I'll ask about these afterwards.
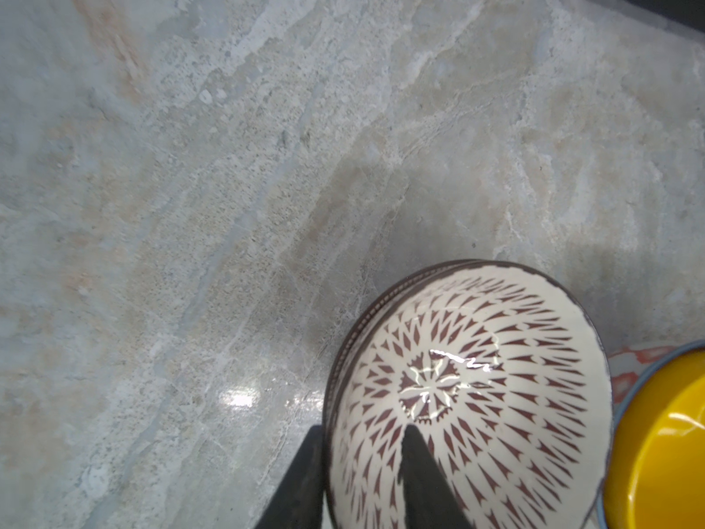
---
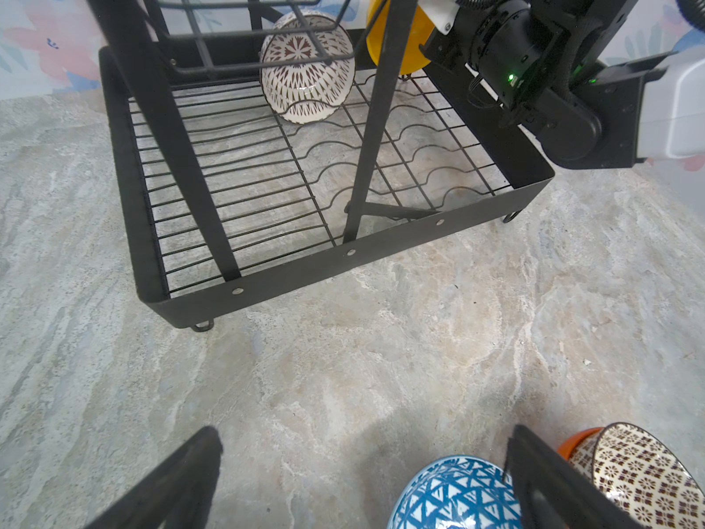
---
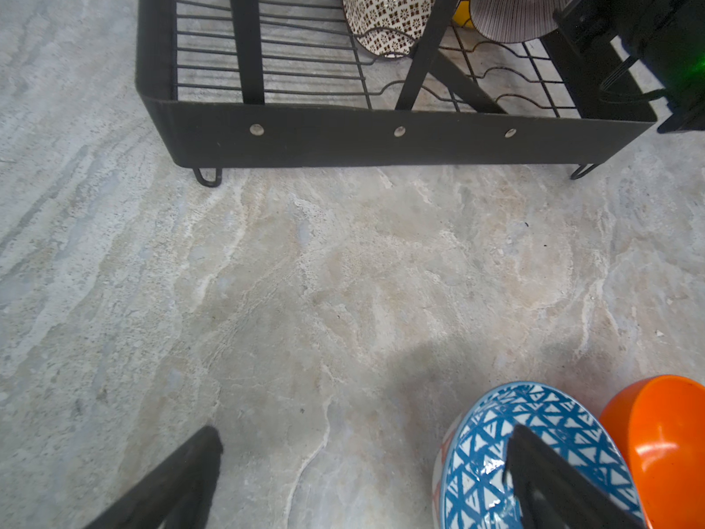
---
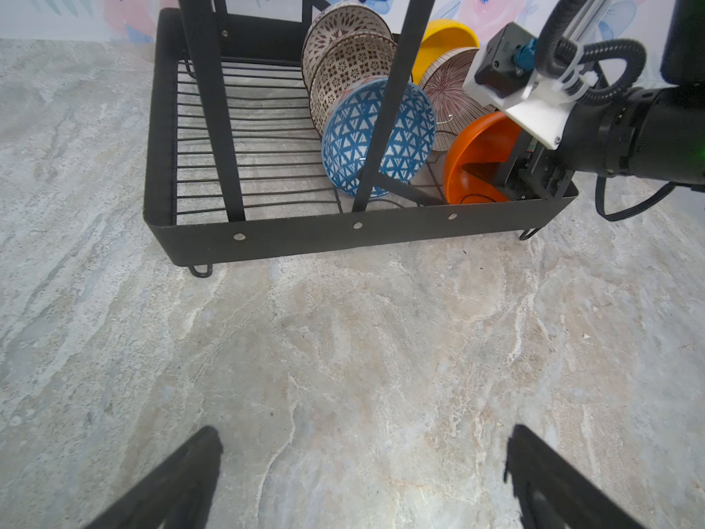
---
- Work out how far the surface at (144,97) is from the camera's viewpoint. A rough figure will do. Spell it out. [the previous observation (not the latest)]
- Sixteen centimetres.
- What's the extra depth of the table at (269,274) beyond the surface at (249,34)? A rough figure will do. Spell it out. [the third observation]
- Seven centimetres.
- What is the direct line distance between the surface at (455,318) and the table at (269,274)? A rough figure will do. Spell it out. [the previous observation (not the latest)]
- Fifteen centimetres.
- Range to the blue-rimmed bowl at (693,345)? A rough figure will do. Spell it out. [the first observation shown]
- Thirteen centimetres.
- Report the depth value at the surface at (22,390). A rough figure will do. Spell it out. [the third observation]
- Seventeen centimetres.
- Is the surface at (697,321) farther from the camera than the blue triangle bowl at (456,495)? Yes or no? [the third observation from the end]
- Yes.
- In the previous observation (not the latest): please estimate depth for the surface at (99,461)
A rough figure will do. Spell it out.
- Sixteen centimetres.
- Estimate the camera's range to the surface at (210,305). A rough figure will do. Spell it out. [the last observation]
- Twenty-six centimetres.
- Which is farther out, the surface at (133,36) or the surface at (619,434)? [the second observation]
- The surface at (619,434).
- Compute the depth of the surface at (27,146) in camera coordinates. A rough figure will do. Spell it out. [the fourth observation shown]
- Thirty centimetres.
